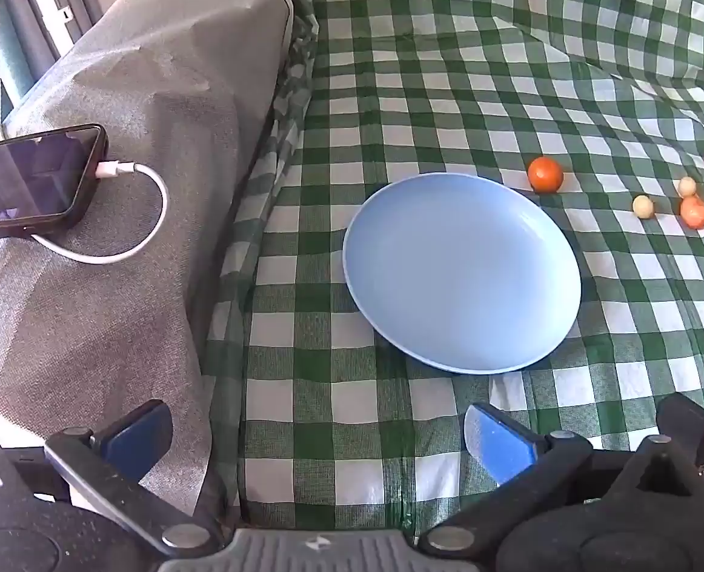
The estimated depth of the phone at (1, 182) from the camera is 203 mm.
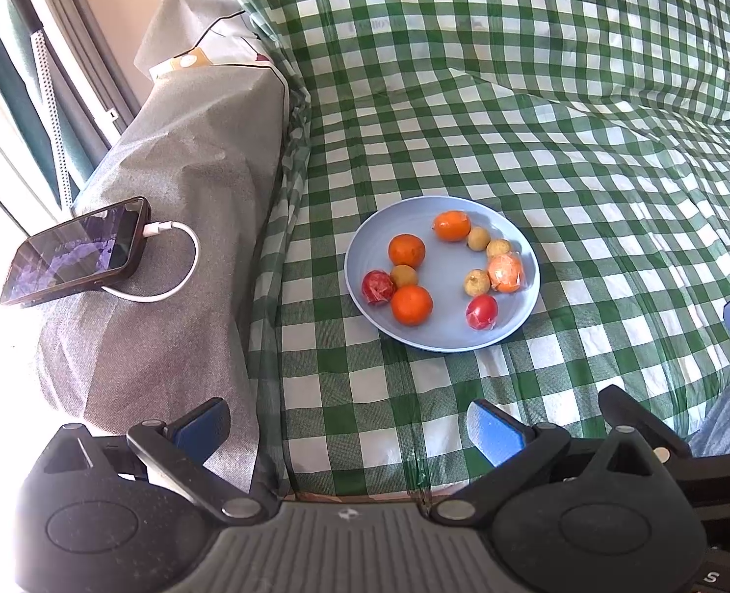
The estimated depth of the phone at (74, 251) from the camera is 217 mm.
